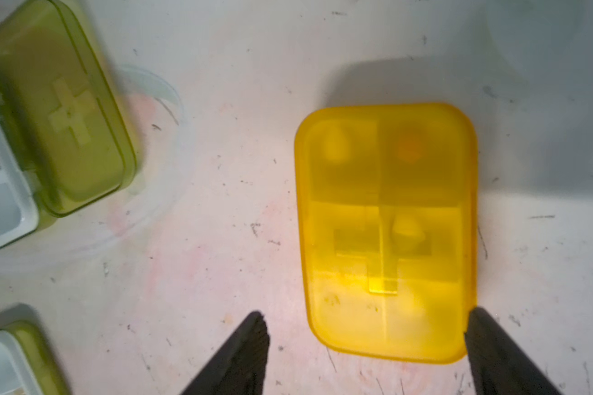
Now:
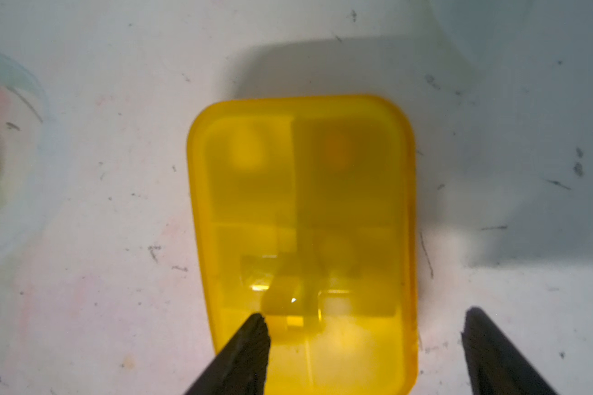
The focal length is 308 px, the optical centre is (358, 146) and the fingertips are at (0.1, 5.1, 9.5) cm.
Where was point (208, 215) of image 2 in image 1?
[308, 196]
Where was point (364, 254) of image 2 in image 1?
[432, 229]
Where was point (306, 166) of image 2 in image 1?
[387, 157]
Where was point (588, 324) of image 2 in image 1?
out of view
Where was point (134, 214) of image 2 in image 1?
[242, 197]
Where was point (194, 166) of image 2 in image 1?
[299, 158]
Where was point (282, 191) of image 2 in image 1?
[368, 179]
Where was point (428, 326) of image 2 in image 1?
[483, 298]
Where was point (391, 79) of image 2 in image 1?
[454, 89]
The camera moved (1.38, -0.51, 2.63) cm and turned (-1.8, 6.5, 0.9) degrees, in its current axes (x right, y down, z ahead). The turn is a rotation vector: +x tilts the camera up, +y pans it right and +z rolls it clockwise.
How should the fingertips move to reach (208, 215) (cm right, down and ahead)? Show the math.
In image 1: (308, 196)
Lens distortion: small
With the camera's turn undone = (308, 196) rotated by (1.8, -6.5, -0.9) degrees = (272, 188)
Disparity in x = 272 - 208 = 64 px
Pixels from centre = 272 - 358 = -86 px
Depth = (focal length · move right - pixels from centre · move ahead) / disparity = (308 · 1.38 - (-86) · 2.63) / 64 = (425.04 - (-226.18)) / 64 = 651.22 / 64 = 10.2 cm
Right of the camera ≈ -5.0 cm
Down from the camera ≈ 2.1 cm
Offset = (right, down, depth) - fingertips = (-5.0, 2.1, 10.2) - (0.1, 5.1, 9.5) = (-5.1, -3.0, 0.7) cm
Between the fingers? no
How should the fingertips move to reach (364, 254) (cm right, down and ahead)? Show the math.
In image 1: (432, 229)
Lens distortion: small
With the camera's turn undone = (432, 229) rotated by (1.8, -6.5, -0.9) degrees = (397, 216)
Disparity in y = 216 - 254 = -38 px
Pixels from centre = 216 - 146 = 70 px
Depth = (focal length · move down - pixels from centre · move ahead) / disparity = (308 · (-0.51) - 70 · 2.63) / (-38) = (-157.08 - 184.1) / (-38) = -341.18 / (-38) = 9.0 cm
Right of the camera ≈ 0.2 cm
Down from the camera ≈ 2.9 cm
Offset = (right, down, depth) - fingertips = (0.2, 2.9, 9.0) - (0.1, 5.1, 9.5) = (0.1, -2.2, -0.5) cm
Between the fingers? no
